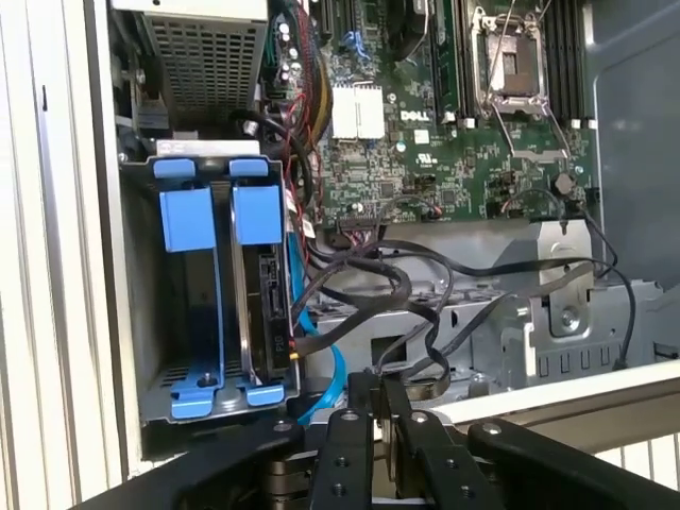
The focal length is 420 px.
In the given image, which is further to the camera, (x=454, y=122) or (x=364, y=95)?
(x=454, y=122)

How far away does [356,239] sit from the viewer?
34.2cm

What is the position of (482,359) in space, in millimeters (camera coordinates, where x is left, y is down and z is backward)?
(-94, 65, -274)

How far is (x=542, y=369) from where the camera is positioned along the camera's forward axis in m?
0.300

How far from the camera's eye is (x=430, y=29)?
0.360 m

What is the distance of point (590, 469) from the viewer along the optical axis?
9.5 centimetres

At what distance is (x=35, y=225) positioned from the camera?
11.68 inches

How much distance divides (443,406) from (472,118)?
25.5 centimetres

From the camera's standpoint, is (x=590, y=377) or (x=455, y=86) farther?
(x=455, y=86)

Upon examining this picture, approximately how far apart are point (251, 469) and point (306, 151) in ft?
0.711

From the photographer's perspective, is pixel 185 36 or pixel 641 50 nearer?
pixel 185 36

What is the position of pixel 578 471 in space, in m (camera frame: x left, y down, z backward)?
(-0.054, 0.048, -0.094)

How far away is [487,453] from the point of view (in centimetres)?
10.9

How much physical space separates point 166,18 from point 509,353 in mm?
242

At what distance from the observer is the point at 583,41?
41.1 cm

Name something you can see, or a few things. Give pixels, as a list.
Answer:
- blue disk wire (339, 370)

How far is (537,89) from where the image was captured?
1.291ft

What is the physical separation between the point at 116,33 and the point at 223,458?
0.174 metres
